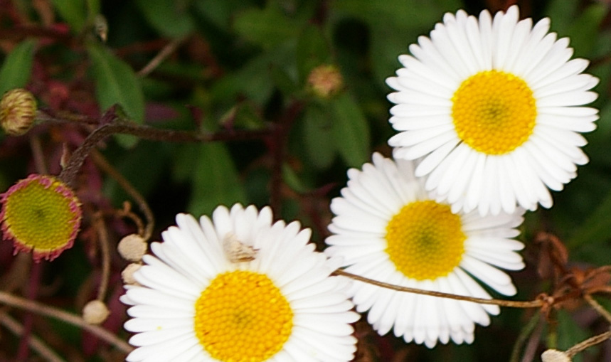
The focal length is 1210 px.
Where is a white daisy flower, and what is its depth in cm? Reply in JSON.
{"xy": [492, 111], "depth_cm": 11.7}
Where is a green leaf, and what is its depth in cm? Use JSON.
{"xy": [117, 87], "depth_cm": 13.4}
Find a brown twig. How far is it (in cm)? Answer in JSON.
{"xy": [146, 135], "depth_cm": 11.8}
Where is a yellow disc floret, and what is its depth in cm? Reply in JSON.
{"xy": [493, 112], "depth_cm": 11.7}
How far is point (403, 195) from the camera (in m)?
0.125
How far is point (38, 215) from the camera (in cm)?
11.1
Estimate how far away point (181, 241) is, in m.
0.115
